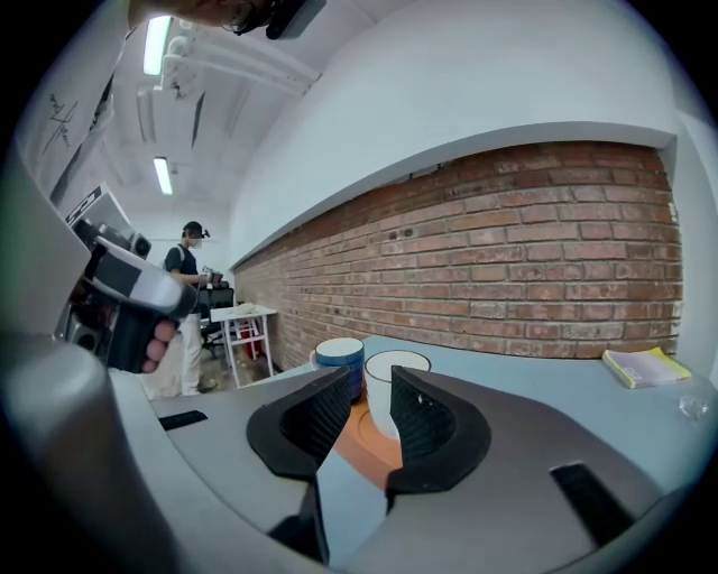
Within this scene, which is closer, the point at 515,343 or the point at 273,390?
the point at 273,390

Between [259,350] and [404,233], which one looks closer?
[404,233]

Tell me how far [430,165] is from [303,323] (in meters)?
1.22

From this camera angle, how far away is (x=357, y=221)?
2.660ft

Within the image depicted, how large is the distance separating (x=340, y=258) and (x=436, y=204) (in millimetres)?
547

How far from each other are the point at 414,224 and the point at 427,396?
0.64m

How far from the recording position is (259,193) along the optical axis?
1.53m

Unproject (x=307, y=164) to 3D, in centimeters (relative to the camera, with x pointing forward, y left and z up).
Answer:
(86.7, 35.2, 73.0)

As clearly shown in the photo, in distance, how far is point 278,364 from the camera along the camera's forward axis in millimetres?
1676

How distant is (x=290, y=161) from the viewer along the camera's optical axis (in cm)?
103.8

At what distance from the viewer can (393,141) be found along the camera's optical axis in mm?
500

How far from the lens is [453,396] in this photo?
0.07 metres

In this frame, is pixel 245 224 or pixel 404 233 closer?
pixel 404 233

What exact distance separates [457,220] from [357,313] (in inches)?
23.63

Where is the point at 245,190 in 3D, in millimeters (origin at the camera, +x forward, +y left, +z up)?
(2125, 1904, 1496)

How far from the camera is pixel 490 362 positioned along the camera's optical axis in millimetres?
412

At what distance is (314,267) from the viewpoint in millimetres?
1071
